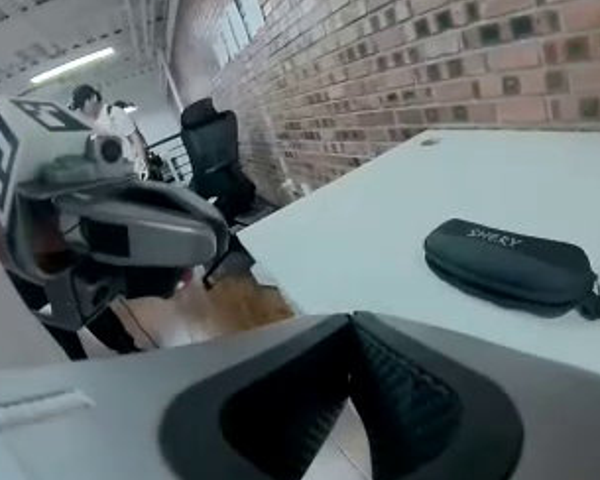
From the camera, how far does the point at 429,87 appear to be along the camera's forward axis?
684 millimetres

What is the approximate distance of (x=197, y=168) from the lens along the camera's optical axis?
6.702 ft

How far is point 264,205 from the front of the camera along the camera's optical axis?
2947 millimetres

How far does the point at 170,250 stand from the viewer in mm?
163

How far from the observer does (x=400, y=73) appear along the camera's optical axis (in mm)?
743

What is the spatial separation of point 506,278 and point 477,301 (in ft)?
0.17

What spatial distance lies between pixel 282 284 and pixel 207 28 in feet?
8.69

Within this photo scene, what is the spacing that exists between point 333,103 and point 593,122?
943 mm

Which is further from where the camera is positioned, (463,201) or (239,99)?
(239,99)

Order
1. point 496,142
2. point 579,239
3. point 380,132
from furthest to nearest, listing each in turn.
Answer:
point 380,132 > point 496,142 > point 579,239

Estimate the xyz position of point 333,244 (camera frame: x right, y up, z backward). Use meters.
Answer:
(0.049, -0.008, -0.450)

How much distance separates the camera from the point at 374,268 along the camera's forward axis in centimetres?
36.7

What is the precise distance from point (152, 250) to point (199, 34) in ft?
10.32

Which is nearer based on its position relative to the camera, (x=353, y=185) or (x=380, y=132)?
(x=353, y=185)

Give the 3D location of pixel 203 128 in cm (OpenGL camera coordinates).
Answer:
(-67.4, 72.7, -192.5)

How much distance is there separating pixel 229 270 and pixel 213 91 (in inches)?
79.10

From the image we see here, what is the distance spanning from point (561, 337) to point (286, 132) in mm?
1732

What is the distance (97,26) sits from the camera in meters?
3.16

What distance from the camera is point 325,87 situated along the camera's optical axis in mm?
1115

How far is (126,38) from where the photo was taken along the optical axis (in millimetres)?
3537

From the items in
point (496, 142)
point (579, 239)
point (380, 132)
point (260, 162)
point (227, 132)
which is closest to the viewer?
point (579, 239)

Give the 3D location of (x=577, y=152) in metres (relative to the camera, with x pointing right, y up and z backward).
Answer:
(0.471, 0.128, -0.363)
